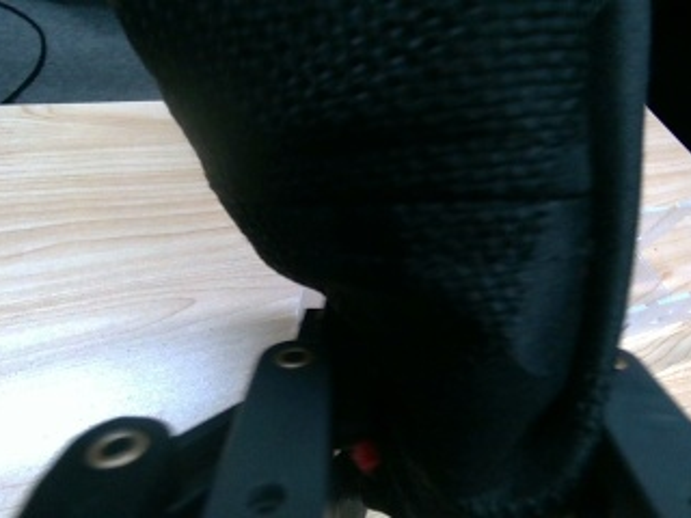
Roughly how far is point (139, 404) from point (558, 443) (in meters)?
0.226

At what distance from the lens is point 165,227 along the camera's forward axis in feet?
0.978

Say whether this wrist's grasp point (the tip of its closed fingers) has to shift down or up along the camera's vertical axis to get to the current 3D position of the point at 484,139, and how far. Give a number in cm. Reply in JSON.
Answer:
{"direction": "up", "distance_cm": 1.8}

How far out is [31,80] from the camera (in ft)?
4.222

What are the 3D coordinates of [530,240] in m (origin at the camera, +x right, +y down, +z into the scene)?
(0.020, -0.002, 0.048)

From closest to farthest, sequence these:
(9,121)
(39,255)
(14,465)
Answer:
(14,465), (39,255), (9,121)

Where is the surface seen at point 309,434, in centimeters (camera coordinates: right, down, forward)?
(-0.5, 2.3, 6.1)

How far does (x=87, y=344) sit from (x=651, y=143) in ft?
1.783

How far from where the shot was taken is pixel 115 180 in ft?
1.020

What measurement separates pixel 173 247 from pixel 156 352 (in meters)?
0.069

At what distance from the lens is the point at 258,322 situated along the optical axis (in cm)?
27.4

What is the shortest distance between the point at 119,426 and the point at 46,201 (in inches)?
10.83

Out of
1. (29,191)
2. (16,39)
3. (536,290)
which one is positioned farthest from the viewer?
(16,39)

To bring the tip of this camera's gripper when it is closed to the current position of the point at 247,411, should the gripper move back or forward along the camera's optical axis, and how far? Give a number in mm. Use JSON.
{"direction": "back", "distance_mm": 45}

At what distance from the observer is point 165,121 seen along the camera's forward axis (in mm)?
349

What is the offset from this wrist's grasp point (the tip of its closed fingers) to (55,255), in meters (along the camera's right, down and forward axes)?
(-0.181, -0.008, 0.162)

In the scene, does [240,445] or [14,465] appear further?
[14,465]

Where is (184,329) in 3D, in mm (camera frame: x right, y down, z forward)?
(-89, 39, 264)

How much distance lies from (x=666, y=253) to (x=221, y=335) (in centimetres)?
36.9

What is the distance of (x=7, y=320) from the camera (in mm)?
248

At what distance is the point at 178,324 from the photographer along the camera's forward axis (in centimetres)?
26.5

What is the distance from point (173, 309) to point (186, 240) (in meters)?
0.048

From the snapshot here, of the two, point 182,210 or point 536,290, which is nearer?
point 536,290

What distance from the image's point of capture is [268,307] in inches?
11.09

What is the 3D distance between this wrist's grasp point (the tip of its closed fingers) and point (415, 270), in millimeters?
60

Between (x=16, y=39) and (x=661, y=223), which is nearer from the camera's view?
(x=661, y=223)

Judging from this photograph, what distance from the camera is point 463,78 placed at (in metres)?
0.043
